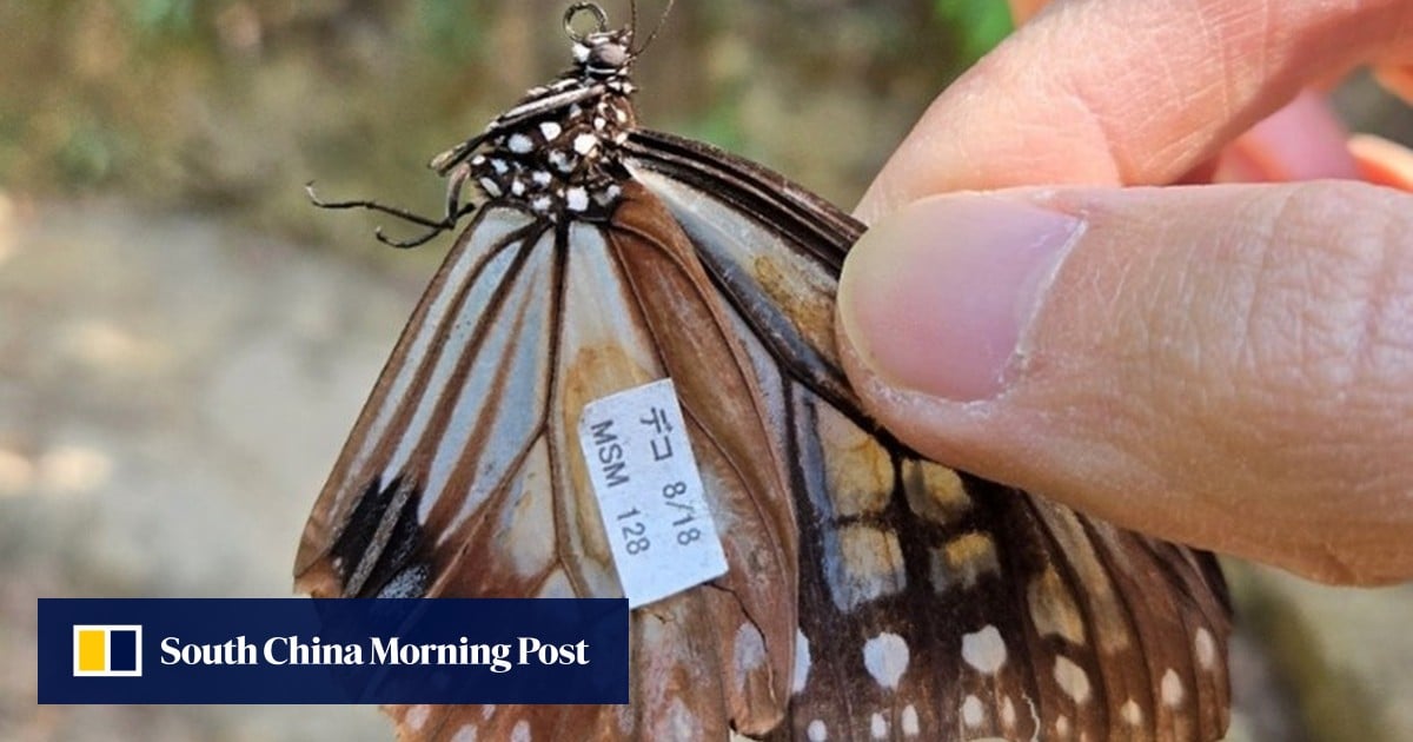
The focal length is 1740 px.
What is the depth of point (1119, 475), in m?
0.106
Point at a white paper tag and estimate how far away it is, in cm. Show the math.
Location: (650, 492)
Opposite edges: (624, 393), (676, 591)
Apparent span = √((676 − 624)² + (591 − 393)²) = 205 px
Real span ≈ 1.3 cm
Depth = focal length × real span ÷ apparent span = 1740 × 1.3 ÷ 205 = 11.0 cm
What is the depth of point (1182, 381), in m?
0.103
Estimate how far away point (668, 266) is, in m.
0.111
